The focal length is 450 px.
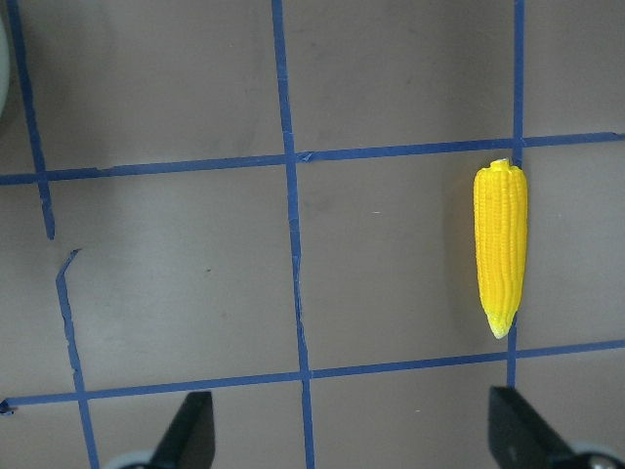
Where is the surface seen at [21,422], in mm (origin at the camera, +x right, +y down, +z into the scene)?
(-325, 209, 500)

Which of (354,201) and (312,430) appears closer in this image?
(354,201)

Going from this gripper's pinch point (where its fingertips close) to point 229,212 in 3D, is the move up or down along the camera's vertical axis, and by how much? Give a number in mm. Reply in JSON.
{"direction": "up", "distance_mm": 80}

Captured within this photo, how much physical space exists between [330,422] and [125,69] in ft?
1.42

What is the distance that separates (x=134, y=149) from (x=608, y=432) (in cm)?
63.9

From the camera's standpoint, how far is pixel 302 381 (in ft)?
1.68

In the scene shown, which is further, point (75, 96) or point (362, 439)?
point (362, 439)

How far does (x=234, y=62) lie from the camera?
0.44 m

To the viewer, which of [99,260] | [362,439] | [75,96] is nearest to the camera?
[75,96]

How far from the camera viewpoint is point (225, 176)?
0.46m

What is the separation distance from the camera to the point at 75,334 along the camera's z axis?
48.3 centimetres

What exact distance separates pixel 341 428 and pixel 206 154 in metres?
0.34

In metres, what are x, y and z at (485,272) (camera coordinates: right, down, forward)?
(0.176, 0.039, 0.468)

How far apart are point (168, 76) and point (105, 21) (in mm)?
73

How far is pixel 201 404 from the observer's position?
13.5 centimetres

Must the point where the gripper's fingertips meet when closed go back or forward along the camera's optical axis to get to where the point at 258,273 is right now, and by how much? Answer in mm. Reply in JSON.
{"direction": "forward", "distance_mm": 323}

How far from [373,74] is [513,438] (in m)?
0.39

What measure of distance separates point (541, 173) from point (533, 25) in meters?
0.15

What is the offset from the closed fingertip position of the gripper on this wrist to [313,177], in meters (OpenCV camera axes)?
(-0.012, -0.116, 0.306)

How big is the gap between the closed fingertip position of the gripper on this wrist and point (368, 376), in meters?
0.37

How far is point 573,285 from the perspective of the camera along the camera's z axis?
1.676 ft

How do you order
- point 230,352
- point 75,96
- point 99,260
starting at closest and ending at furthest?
point 75,96, point 99,260, point 230,352

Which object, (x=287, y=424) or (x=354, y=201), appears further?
(x=287, y=424)

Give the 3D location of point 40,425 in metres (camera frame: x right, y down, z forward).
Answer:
(-0.305, 0.213, 0.502)

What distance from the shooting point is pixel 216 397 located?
1.669 feet

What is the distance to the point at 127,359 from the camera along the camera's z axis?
1.616ft

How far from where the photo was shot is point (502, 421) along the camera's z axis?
0.14 metres
